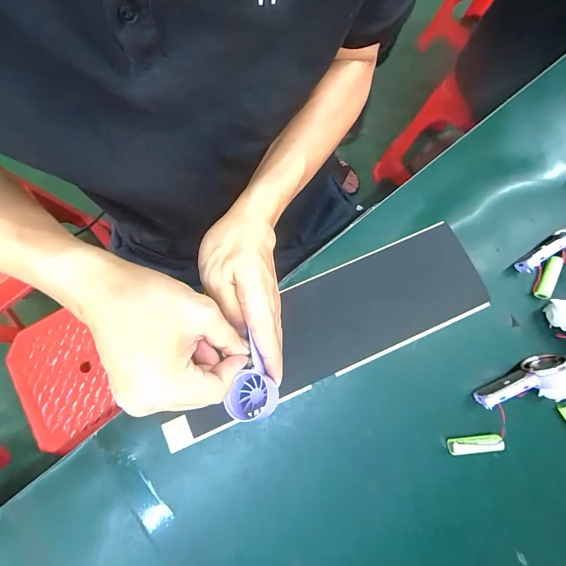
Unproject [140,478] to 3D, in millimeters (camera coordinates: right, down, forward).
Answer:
(-141, 193, 305)

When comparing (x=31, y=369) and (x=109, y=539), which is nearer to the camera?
(x=109, y=539)

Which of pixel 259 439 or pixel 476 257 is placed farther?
pixel 476 257

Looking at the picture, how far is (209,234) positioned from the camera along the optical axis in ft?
0.846

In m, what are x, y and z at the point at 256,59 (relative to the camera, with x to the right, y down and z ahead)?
(-0.020, -0.173, 0.236)

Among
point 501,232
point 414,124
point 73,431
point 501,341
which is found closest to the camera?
point 501,341

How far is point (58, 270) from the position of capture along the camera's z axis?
209 mm

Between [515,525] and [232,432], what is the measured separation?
289 millimetres

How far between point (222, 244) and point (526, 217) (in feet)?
1.257

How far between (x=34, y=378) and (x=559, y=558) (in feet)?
2.751

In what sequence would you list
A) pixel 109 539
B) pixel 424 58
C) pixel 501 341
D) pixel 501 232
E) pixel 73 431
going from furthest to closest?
1. pixel 424 58
2. pixel 73 431
3. pixel 501 232
4. pixel 501 341
5. pixel 109 539

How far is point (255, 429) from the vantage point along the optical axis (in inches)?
12.44

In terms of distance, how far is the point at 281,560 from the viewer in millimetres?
292

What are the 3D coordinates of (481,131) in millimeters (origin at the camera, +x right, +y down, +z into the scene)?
(270, -207, 418)

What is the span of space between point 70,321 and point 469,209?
2.477 feet

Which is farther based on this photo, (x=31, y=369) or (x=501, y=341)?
(x=31, y=369)

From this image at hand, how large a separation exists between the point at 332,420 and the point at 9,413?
1297mm

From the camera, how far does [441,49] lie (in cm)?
161.9

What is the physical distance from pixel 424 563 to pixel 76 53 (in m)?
0.491

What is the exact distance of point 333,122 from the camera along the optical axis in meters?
0.321

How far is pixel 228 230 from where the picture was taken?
257 mm

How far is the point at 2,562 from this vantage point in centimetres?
29.1

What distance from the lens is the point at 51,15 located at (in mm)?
165
